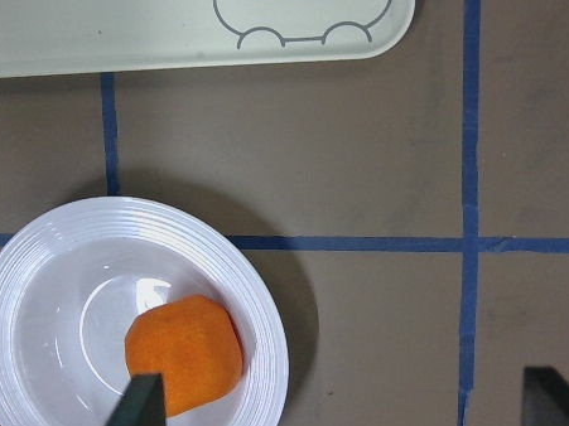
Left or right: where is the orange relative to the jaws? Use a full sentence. To grasp the orange, the jaws have to slide left.
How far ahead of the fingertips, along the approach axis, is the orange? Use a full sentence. The gripper's remaining advance to be level with the orange is 197 millimetres.
